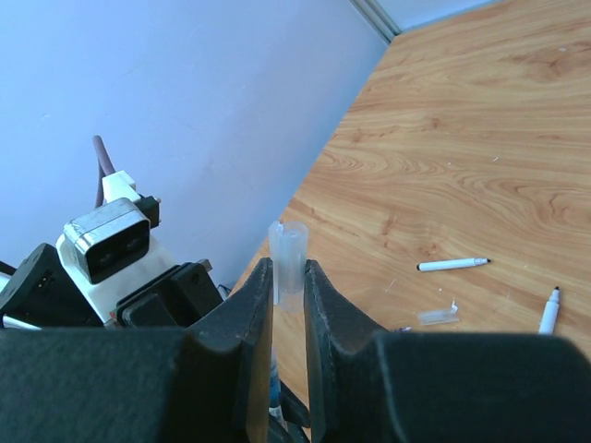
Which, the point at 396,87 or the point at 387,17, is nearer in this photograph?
the point at 396,87

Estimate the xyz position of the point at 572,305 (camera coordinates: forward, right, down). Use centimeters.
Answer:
(29.7, 23.4, 7.2)

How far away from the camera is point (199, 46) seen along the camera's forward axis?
71.2 cm

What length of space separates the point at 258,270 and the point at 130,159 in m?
0.677

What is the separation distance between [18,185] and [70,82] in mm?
211

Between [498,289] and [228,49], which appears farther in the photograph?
[228,49]

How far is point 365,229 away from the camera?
55.3 cm

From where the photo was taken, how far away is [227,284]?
86.1 centimetres

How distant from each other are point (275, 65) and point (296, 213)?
0.328m

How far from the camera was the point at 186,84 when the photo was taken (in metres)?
0.720

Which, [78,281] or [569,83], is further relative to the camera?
[569,83]

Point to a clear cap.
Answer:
(289,247)

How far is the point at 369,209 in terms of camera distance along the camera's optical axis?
56.9cm

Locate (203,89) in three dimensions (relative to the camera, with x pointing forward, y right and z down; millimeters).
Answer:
(734, -183, -267)

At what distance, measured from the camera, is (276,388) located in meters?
0.200

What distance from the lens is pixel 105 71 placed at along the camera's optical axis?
661 millimetres

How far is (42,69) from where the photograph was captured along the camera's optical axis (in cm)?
62.3

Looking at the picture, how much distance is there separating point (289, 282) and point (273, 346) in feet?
1.557
